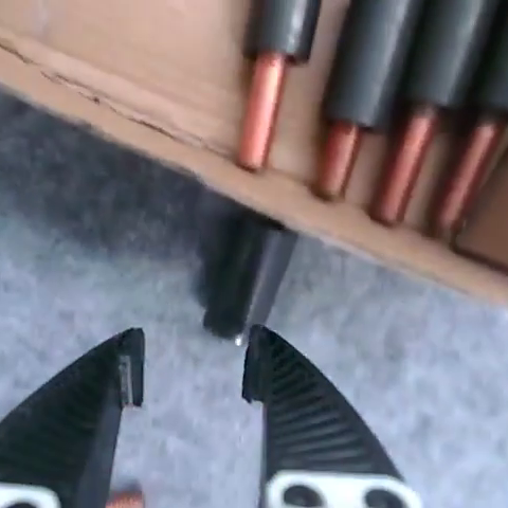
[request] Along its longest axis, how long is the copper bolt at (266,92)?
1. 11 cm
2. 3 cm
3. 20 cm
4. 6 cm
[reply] 2. 3 cm
